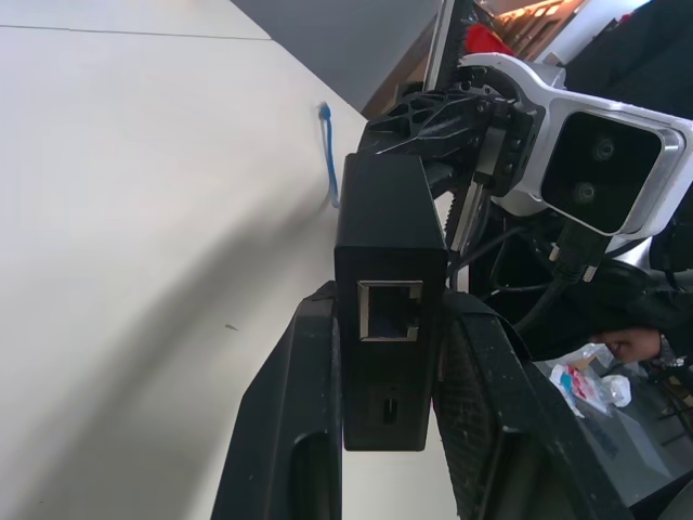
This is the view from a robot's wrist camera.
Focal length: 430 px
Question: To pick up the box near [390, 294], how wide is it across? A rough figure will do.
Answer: Approximately 19 mm.

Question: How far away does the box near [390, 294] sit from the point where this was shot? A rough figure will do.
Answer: Approximately 80 mm.

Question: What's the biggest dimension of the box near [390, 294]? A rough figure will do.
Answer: Approximately 71 mm.

